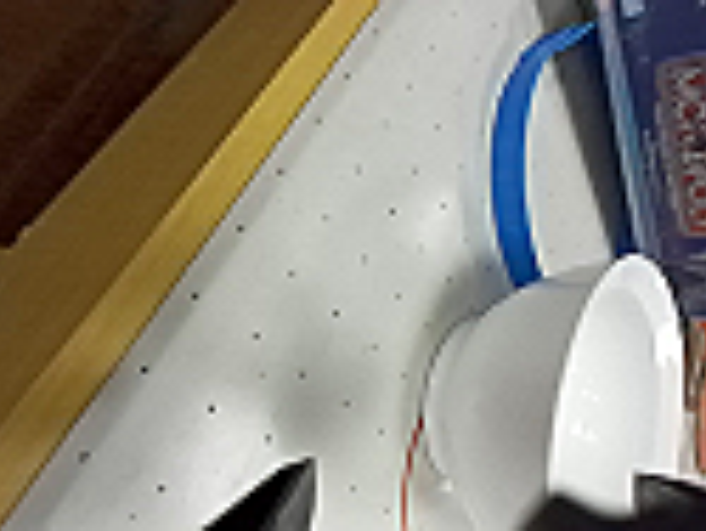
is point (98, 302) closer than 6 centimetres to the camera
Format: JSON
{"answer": false}

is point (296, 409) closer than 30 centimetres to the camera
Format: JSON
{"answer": true}

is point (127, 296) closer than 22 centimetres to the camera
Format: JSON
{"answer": true}

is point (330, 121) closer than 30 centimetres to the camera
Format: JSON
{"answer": true}

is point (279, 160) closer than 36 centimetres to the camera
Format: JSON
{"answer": true}

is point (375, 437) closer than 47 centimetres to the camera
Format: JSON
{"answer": true}

